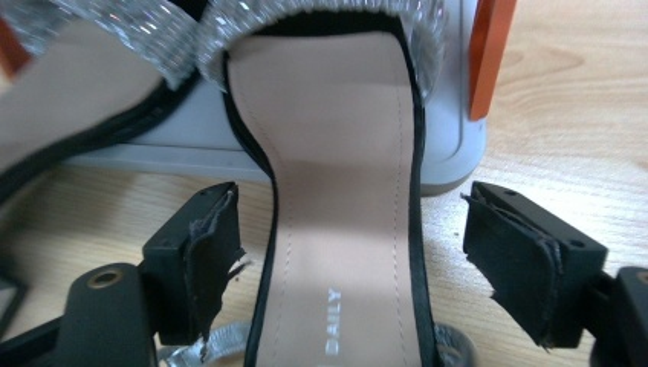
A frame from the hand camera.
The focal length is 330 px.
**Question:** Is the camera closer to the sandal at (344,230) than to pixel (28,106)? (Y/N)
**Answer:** Y

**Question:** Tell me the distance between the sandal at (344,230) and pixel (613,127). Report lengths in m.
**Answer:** 0.128 metres

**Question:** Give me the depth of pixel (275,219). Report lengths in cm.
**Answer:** 11.4 centimetres

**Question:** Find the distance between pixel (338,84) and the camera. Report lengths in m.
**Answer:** 0.136 metres

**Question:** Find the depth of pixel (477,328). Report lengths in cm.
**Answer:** 12.6 centimetres

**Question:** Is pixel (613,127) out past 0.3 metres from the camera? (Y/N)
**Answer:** N

